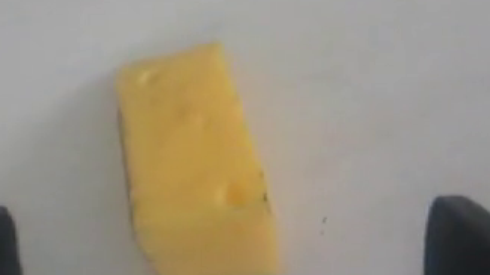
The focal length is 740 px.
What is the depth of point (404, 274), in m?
0.22
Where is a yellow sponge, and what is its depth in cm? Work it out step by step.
Position in the image: (195, 168)
Edge pixels: (129, 188), (257, 157)
Size in pixels = √((257 - 129)² + (188 - 157)²) = 132 px
Actual size ≈ 3.4 cm
Depth = focal length × actual size / size in pixels = 740 × 3.4 / 132 = 19.1 cm
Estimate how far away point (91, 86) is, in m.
0.23
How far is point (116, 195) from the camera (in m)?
0.23
